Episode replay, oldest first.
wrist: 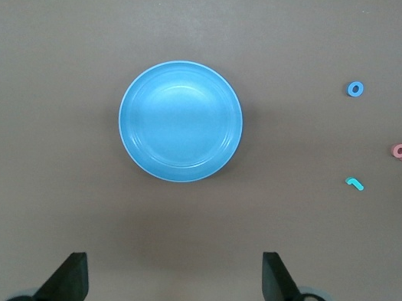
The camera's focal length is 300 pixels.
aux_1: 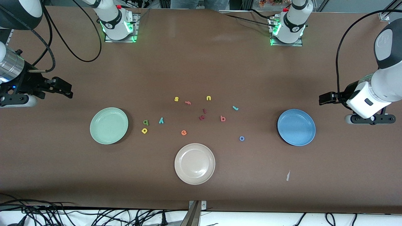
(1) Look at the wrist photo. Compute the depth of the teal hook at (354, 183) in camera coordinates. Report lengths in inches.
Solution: Roughly 20.8 in.
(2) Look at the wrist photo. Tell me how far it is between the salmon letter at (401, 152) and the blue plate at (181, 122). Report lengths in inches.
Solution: Roughly 15.1 in.
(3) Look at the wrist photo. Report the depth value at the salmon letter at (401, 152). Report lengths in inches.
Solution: Roughly 20.4 in.
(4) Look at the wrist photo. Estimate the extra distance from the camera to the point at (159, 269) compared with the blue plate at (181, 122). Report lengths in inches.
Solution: Roughly 3.4 in.
